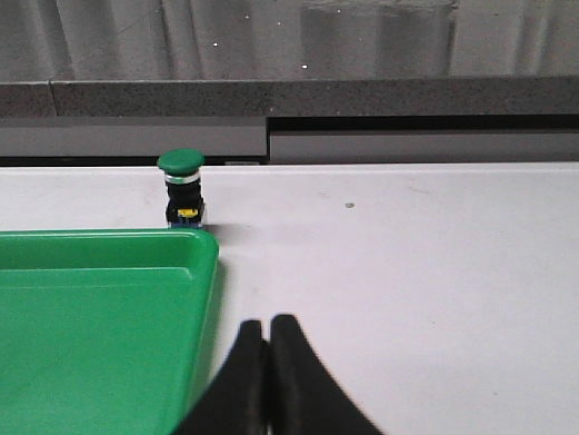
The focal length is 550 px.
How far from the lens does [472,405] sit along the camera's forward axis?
12.76 inches

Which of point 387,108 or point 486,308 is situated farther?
point 387,108

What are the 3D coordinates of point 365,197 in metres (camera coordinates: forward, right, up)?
(0.539, 0.074, 0.020)

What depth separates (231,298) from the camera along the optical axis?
1.328 feet

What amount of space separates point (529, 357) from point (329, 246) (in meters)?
0.173

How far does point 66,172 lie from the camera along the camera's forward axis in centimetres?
59.3

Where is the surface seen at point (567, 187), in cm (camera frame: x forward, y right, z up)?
(55.4, 27.2, 3.0)

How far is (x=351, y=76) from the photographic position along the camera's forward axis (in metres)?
0.561

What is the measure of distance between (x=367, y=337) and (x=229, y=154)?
1.009 ft

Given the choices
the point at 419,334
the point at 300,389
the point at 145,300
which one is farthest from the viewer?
the point at 145,300

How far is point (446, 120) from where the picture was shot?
1.927 ft

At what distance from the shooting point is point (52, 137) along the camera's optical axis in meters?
0.601

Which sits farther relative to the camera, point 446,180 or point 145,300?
point 446,180

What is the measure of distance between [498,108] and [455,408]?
346 mm

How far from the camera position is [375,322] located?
0.384m

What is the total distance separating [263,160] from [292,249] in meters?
0.183

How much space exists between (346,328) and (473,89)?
1.002ft

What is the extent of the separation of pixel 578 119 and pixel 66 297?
52.8 centimetres

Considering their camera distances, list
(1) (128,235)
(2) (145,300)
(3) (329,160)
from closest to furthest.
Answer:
(2) (145,300) → (1) (128,235) → (3) (329,160)

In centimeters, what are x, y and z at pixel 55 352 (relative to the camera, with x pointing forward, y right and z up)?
(35.8, -15.5, -8.9)

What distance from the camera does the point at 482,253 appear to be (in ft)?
1.500

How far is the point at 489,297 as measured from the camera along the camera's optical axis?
1.338 ft
